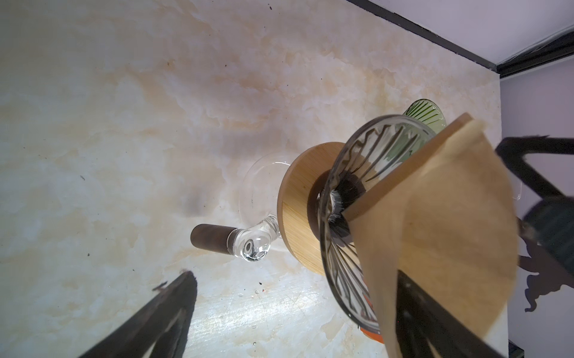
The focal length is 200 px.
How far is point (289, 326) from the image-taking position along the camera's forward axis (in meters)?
0.270

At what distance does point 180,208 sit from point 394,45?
1.441ft

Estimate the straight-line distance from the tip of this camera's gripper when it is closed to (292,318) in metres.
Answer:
0.226

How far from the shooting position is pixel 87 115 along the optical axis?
0.192 metres

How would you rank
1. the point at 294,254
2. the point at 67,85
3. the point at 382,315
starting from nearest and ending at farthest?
the point at 382,315, the point at 294,254, the point at 67,85

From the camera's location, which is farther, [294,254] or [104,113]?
[104,113]

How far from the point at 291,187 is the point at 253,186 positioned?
0.397ft

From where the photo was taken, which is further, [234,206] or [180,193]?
[234,206]

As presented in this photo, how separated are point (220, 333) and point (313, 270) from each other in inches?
6.68

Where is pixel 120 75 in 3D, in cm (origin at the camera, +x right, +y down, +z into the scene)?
(-17.4, -9.0, 20.4)

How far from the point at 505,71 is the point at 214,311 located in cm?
88.8

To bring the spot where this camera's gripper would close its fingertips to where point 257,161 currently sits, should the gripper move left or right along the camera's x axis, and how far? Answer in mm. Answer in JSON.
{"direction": "left", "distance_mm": 42}

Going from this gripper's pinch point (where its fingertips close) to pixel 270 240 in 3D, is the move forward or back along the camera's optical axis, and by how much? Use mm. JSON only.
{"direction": "forward", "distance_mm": 60}

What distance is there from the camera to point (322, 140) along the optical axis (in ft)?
0.990

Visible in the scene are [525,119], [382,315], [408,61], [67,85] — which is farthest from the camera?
[525,119]

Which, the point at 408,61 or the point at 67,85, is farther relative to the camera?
the point at 408,61

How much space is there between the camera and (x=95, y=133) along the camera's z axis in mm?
195

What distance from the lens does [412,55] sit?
0.397 metres

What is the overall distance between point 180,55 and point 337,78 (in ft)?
0.725

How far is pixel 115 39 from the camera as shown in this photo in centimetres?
20.3

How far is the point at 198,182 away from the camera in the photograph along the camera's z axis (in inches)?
9.08

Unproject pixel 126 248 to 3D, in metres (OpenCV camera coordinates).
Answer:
(-0.166, 0.074, 0.201)

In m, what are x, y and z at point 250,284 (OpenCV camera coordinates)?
(-0.050, 0.135, 0.251)

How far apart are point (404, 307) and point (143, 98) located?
27.1cm

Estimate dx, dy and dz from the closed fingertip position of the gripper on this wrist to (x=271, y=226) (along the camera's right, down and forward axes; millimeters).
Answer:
(-14, -9, 65)

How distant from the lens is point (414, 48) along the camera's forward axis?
1.312 ft

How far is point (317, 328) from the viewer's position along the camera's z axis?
288 millimetres
